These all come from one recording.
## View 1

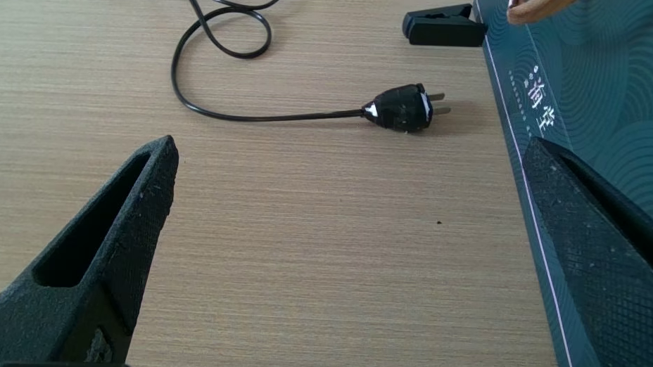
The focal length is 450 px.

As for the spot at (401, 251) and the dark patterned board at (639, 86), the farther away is the spot at (401, 251).
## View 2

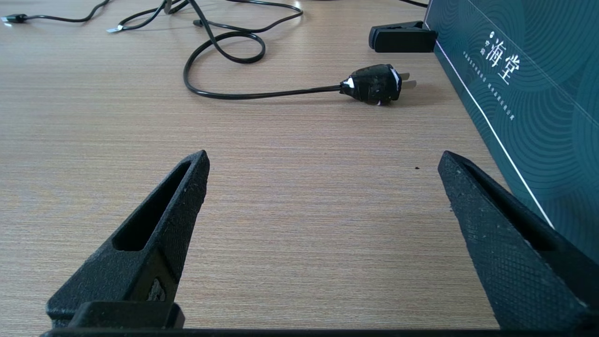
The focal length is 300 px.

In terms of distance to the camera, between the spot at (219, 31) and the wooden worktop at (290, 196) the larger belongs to the spot at (219, 31).
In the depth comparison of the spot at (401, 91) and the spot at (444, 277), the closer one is the spot at (444, 277).
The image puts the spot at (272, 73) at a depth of 28.1 centimeters.
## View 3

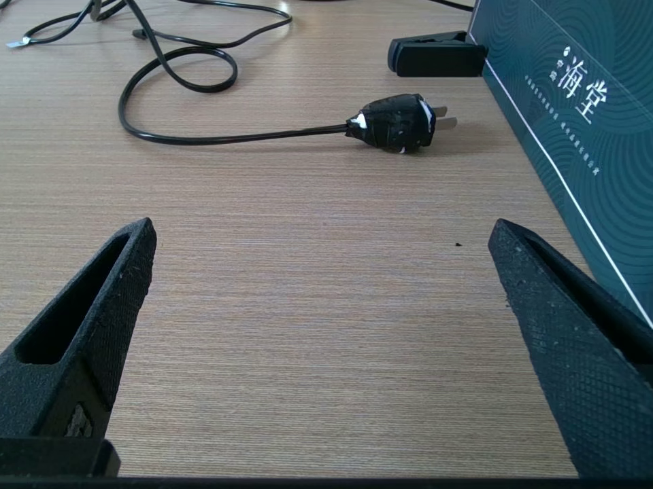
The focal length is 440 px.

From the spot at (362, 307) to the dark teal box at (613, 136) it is 11.6 centimeters.
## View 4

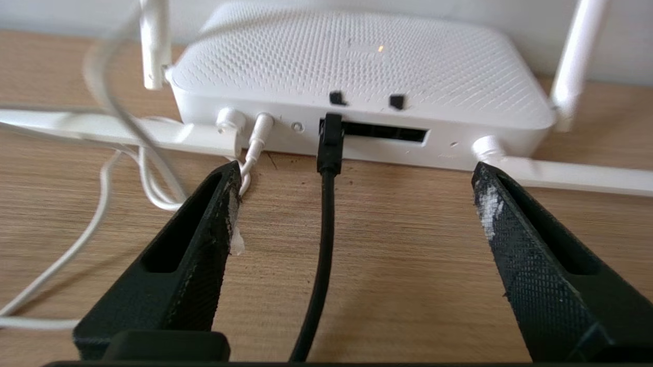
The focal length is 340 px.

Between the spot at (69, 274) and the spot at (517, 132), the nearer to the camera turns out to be the spot at (69, 274).
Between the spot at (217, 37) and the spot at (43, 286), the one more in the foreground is the spot at (43, 286).
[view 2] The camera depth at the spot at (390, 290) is 13.7 centimeters.
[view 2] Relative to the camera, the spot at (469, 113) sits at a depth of 22.2 centimeters.
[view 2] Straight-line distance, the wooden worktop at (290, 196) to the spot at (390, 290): 7.4 centimeters.
